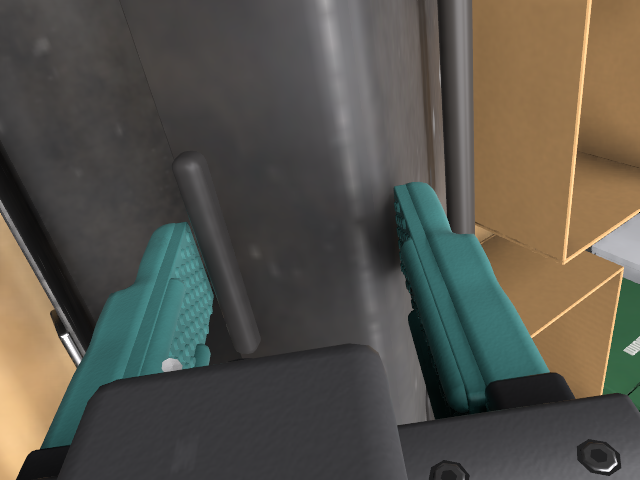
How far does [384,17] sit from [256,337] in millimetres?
102

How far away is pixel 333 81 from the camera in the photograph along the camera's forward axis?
12.4cm

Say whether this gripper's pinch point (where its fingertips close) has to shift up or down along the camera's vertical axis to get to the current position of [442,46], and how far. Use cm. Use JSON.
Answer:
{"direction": "up", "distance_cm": 7.3}

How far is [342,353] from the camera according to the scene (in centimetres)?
5.5

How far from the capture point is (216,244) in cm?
15.0

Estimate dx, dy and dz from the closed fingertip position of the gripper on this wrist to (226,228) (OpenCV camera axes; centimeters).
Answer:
(-2.0, -0.4, -0.5)

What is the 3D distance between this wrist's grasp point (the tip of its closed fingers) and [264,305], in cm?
2.4

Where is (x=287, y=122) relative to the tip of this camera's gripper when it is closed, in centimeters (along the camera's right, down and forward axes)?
(-0.2, -3.0, -2.7)

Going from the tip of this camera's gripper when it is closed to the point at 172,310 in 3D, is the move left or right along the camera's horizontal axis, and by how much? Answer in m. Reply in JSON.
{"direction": "left", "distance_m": 0.027}

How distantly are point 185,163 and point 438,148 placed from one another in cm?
17.2

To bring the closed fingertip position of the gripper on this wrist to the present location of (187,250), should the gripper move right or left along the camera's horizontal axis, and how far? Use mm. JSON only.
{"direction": "left", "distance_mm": 30}

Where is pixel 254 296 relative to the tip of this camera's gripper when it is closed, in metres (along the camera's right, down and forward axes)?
(-0.014, 0.016, 0.008)

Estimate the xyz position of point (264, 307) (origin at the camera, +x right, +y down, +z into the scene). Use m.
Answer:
(-0.017, 0.021, 0.168)

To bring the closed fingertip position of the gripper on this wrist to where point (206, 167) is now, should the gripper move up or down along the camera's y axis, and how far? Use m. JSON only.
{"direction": "up", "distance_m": 0.020}

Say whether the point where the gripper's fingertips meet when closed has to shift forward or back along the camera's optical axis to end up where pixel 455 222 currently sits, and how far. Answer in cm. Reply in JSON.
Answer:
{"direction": "forward", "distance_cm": 8.1}

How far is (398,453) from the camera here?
1.80 inches

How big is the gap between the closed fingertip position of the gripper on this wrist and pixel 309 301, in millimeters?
18

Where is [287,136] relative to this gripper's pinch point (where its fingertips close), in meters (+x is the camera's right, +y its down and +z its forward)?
(-0.002, -0.027, -0.025)

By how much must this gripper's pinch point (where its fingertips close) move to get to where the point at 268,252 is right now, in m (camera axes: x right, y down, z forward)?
(-0.009, 0.003, -0.003)

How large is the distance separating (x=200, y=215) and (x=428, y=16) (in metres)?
0.147
